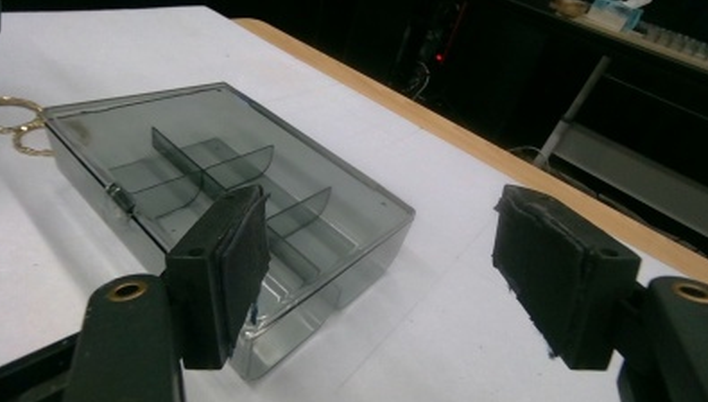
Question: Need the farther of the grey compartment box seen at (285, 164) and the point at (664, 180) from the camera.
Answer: The point at (664, 180)

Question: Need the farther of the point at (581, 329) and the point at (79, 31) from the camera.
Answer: The point at (79, 31)

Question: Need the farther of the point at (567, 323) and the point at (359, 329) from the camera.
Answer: The point at (359, 329)

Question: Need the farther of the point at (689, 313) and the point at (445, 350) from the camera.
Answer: The point at (445, 350)

